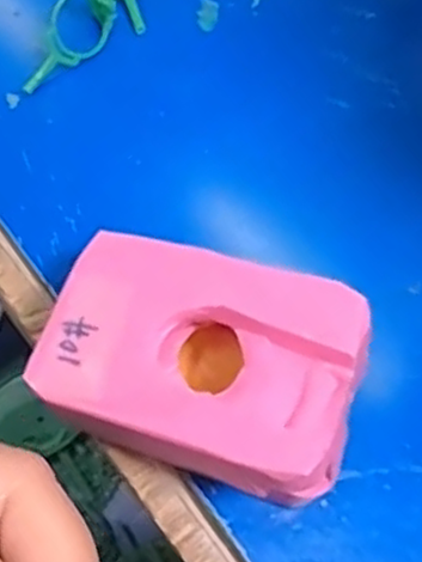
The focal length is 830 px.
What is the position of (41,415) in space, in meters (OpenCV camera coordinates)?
(-0.071, 0.056, 0.342)

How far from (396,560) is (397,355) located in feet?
0.171

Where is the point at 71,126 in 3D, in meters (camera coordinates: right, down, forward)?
(-0.044, -0.048, 0.251)

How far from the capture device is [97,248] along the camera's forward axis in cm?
20.3

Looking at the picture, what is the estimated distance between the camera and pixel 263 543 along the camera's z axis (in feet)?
0.680

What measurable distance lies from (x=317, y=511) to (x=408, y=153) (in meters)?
0.114

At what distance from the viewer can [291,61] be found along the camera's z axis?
0.273 meters

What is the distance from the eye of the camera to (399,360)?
23.1cm

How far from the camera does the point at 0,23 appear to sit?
266 millimetres

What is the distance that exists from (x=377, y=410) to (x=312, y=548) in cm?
4.0

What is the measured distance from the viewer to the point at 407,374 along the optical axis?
0.753ft

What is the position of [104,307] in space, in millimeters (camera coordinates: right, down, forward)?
(-26, 6, 196)

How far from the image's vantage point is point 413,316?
9.41 inches

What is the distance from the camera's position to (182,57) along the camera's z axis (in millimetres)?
269

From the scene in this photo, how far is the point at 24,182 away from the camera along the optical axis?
241mm

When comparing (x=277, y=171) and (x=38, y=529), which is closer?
(x=38, y=529)

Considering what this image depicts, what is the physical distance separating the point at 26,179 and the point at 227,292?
0.084 meters

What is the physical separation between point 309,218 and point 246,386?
0.082m

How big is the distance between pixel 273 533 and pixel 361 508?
23 mm
